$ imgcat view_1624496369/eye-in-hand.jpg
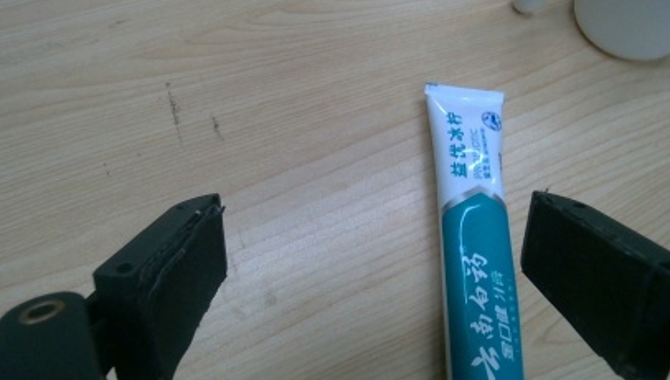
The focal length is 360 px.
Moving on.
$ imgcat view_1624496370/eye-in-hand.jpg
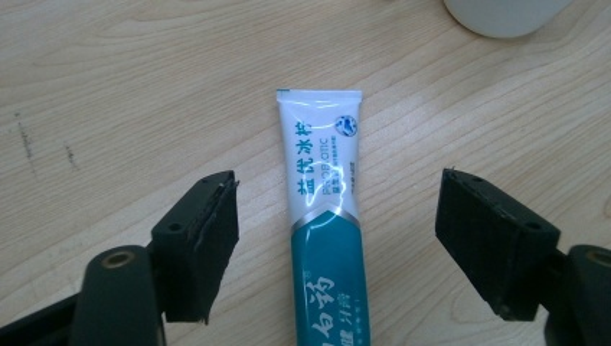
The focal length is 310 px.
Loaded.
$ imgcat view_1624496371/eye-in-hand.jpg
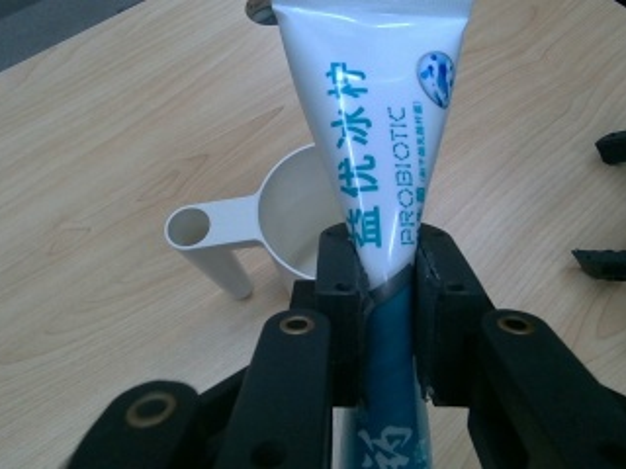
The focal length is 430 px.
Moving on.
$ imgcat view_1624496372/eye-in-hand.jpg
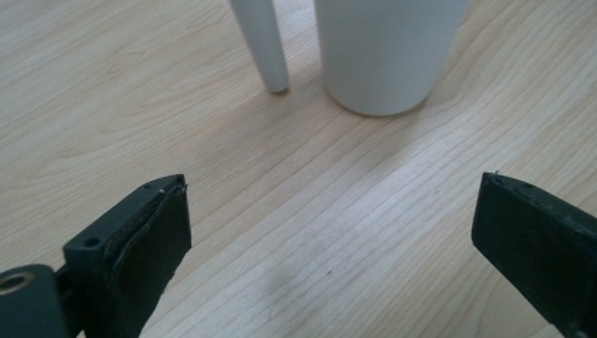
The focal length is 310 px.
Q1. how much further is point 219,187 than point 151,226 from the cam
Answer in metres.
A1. Just about 0.11 meters.

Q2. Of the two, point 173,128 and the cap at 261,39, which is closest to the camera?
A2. the cap at 261,39

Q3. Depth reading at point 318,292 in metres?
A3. 0.15 meters, roughly.

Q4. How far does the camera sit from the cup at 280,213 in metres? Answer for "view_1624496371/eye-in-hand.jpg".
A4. The cup at 280,213 sits about 0.23 meters away.

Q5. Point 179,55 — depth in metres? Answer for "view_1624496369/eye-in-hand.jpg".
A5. The camera is 0.22 meters from point 179,55.

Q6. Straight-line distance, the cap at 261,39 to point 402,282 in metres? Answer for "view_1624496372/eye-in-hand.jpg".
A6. About 0.14 meters apart.

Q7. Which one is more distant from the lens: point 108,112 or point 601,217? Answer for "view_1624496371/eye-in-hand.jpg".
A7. It's point 108,112.

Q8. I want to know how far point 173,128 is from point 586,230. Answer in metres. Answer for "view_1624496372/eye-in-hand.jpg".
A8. Looks like 0.20 meters.

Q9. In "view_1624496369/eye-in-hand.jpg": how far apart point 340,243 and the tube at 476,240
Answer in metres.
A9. Just about 0.07 meters.

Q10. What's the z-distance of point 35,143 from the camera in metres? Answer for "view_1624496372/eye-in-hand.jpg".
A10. Close to 0.22 meters.

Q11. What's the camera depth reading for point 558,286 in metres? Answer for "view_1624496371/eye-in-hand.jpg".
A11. Estimated at 0.27 meters.

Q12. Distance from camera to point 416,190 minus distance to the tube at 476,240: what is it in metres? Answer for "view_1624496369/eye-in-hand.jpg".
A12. The gap is 0.03 meters.

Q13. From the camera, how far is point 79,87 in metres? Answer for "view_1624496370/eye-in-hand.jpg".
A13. It's roughly 0.18 meters from the lens.

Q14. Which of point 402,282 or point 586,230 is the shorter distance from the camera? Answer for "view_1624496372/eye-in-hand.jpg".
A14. Point 586,230 is nearer the lens.

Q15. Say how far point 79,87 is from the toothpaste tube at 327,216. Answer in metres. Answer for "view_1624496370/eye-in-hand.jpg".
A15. It comes to 0.16 meters.

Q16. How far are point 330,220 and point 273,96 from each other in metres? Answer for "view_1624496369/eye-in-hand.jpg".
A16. That's roughly 0.08 meters.

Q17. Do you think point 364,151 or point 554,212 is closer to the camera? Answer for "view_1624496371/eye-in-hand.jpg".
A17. point 364,151

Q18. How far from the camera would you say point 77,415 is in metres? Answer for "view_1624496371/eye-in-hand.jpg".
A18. Its depth is about 0.26 meters.

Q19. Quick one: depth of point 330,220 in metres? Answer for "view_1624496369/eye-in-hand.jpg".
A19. 0.19 meters or so.

